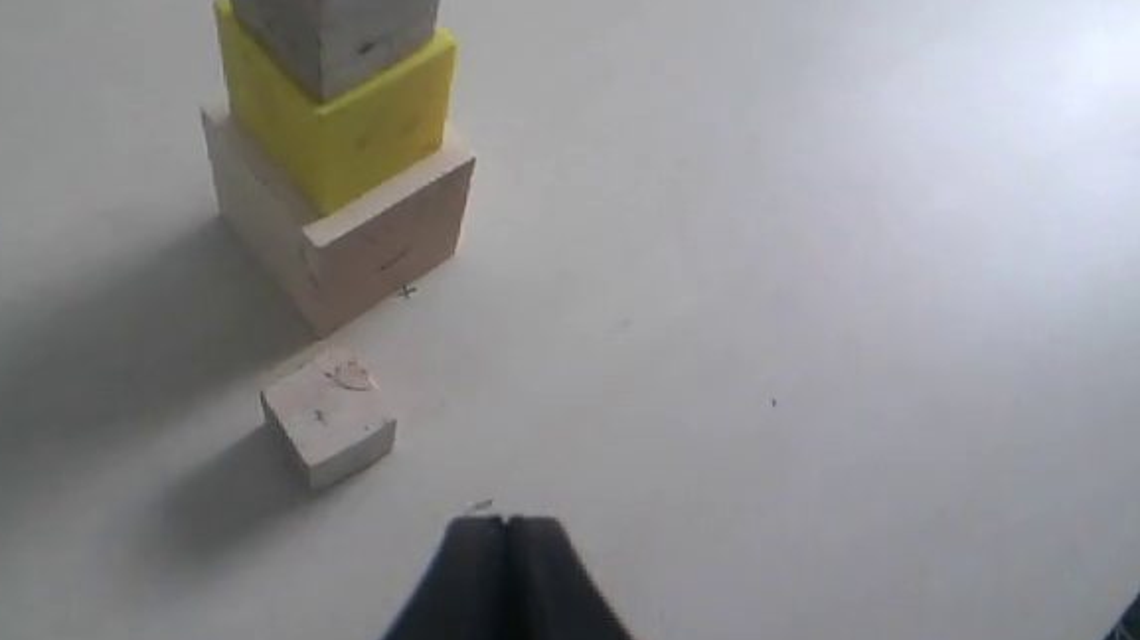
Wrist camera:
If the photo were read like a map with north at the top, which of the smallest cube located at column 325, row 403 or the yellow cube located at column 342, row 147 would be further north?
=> the yellow cube
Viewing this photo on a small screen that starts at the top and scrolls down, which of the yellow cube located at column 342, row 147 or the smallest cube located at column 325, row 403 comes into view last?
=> the smallest cube
